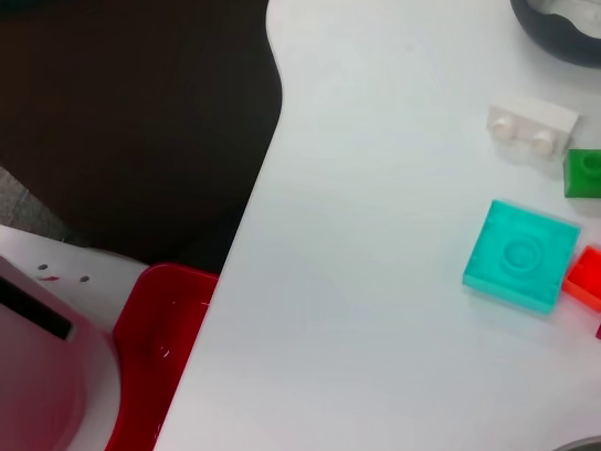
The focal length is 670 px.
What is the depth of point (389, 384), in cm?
22.4
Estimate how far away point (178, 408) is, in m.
0.227
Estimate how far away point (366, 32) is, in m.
0.288
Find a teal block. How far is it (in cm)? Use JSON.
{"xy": [524, 248], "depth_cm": 23.2}
